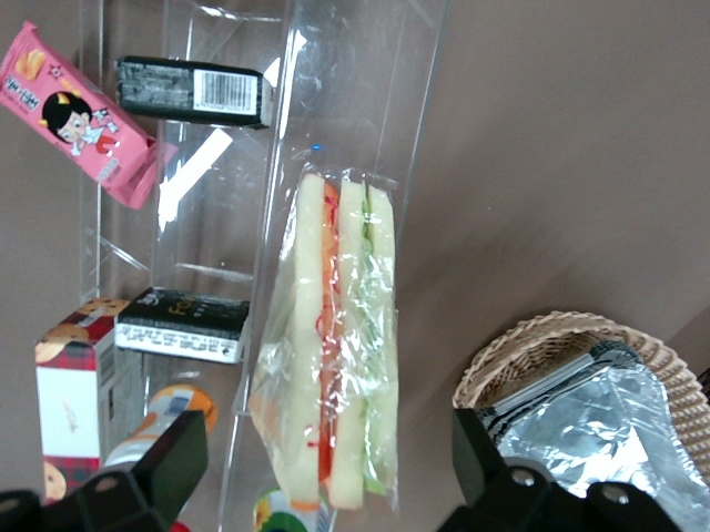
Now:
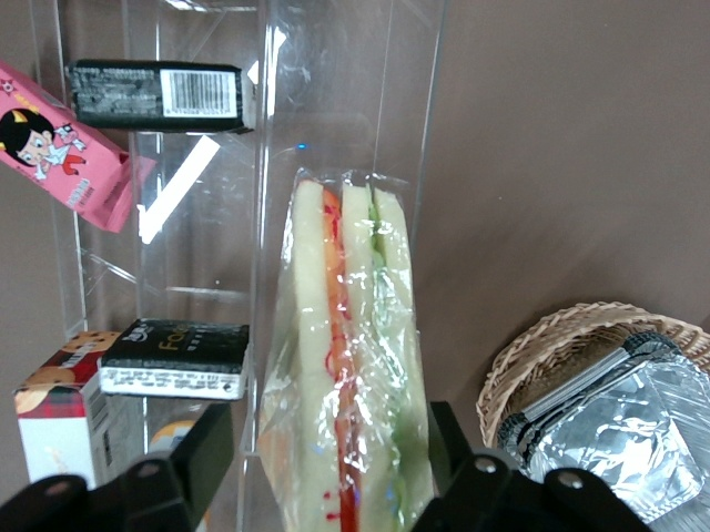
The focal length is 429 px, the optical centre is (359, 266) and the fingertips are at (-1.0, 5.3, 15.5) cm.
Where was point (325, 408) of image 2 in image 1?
[312, 360]
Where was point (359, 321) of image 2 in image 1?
[347, 294]
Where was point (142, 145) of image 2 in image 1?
[169, 132]
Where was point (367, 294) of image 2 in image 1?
[355, 272]
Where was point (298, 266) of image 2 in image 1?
[299, 244]
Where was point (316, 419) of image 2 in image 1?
[305, 367]
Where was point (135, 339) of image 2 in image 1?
[148, 303]
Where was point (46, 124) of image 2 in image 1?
[85, 107]
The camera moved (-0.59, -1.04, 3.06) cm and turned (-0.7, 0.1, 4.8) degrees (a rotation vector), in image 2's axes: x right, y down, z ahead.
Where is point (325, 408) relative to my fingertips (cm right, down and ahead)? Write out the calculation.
Match in image 1: (312, 360)
Lens distortion: small
With the camera's turn undone = (312, 360) rotated by (0.7, -0.1, -4.8) degrees = (319, 358)
Shift in y = 358 - 408 = -50 px
Pixels from centre = 358 - 266 = 92 px
Depth = (focal length * move down - pixels from centre * move ahead) / shift = (429 * (-1.04) - 92 * 3.06) / (-50) = (-446.16 - 281.52) / (-50) = -727.68 / (-50) = 14.6 cm
Right of the camera = (x - centre x) * depth / focal length = (325 - 359) * 14.6 / 429 = -1.2 cm
Down from the camera = (y - centre y) * depth / focal length = (408 - 266) * 14.6 / 429 = 4.8 cm
Offset = (right, down, depth) - fingertips = (-1.2, 4.8, 14.6) - (-1.0, 5.3, 15.5) = (-0.2, -0.5, -0.9) cm
Between the fingers? yes
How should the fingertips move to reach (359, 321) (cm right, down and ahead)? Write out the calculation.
Match in image 1: (347, 294)
Lens distortion: small
With the camera's turn undone = (347, 294) rotated by (0.7, -0.1, -4.8) degrees = (348, 290)
Shift in y = 290 - 321 = -31 px
Pixels from centre = 290 - 266 = 24 px
Depth = (focal length * move down - pixels from centre * move ahead) / shift = (429 * (-1.04) - 24 * 3.06) / (-31) = (-446.16 - 73.44) / (-31) = -519.6 / (-31) = 16.8 cm
Right of the camera = (x - centre x) * depth / focal length = (359 - 359) * 16.8 / 429 = 0.0 cm
Down from the camera = (y - centre y) * depth / focal length = (321 - 266) * 16.8 / 429 = 2.2 cm
Offset = (right, down, depth) - fingertips = (0.0, 2.2, 16.8) - (-1.0, 5.3, 15.5) = (1.0, -3.1, 1.3) cm
Between the fingers? no
